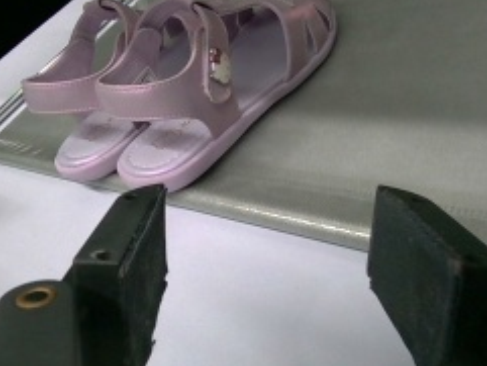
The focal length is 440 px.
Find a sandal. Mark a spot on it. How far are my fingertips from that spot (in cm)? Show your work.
Where the fingertips would meet: pixel (260, 209), depth ≈ 11.2 cm
Sandal: pixel (201, 98), depth ≈ 19.9 cm
Ahead = object depth - fingertip depth = 19.9 - 11.2 = 8.7 cm
Right of the fingertips ≈ -2.0 cm
Down from the fingertips ≈ -4.5 cm
Total distance = sqrt(ahead^2 + right^2 + down^2) = sqrt(8.7^2 + (-2.0)^2 + (-4.5)^2) = 10.0 cm
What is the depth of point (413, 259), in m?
0.083
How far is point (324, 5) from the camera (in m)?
0.260
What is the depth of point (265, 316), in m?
0.166
